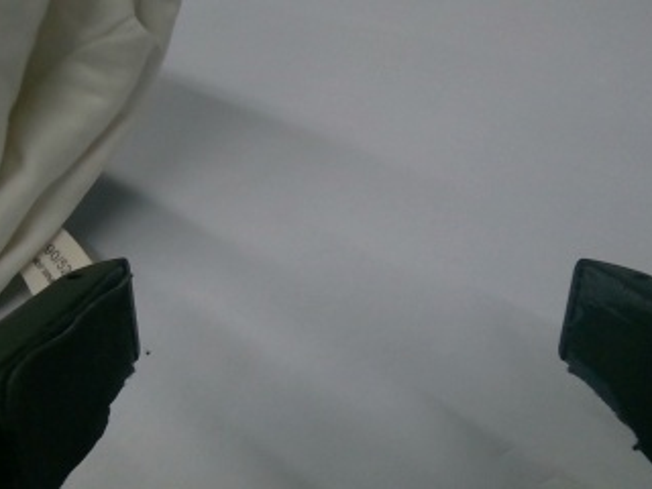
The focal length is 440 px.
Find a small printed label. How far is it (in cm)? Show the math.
Position in the image: (62, 257)
Opposite edges: (23, 275), (77, 246)
Apparent size = √((77 − 23)² + (275 − 246)²) = 61 px
Physical size ≈ 2.0 cm
Distance = focal length × physical size ÷ apparent size = 440 × 2.0 ÷ 61 = 14.4 cm
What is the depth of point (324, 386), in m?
0.121
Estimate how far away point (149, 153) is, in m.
0.198
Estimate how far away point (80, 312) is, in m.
0.069
